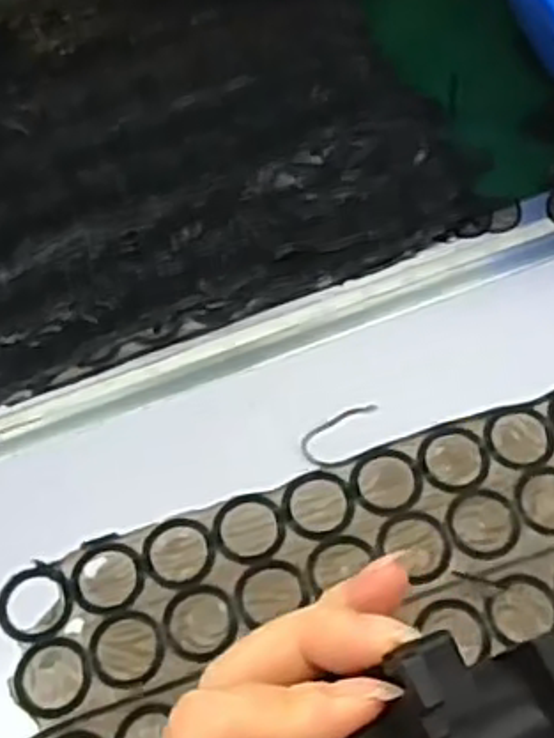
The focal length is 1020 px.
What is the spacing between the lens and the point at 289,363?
50.5 centimetres

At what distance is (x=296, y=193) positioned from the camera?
55.7 centimetres

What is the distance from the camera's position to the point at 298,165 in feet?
1.858

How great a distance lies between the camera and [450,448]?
0.480 meters

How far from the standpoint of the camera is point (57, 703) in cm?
43.5

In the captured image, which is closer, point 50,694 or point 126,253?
point 50,694

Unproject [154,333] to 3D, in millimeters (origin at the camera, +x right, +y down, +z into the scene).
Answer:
(-63, -18, 519)

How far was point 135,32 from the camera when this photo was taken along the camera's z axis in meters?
0.614

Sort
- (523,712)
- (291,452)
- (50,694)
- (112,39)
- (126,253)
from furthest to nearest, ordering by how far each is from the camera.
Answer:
(112,39) → (126,253) → (291,452) → (50,694) → (523,712)

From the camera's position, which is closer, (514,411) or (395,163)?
(514,411)

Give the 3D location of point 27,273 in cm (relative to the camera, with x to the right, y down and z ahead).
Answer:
(-13.4, -5.1, 54.1)

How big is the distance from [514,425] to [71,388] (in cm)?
21.6

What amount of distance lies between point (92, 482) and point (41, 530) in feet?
0.104

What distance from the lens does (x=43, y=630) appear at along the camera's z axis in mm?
450

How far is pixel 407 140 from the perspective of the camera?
0.572 meters

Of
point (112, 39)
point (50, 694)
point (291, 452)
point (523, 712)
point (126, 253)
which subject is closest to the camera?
point (523, 712)

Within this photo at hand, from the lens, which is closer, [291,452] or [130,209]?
[291,452]

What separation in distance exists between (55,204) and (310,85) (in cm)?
16.2

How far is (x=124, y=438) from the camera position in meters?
0.493

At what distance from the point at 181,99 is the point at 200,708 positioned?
428mm

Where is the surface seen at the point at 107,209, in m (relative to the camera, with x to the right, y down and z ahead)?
(-0.094, -0.088, 0.553)

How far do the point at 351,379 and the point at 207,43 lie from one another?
240 millimetres

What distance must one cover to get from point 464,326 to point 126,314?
0.172m
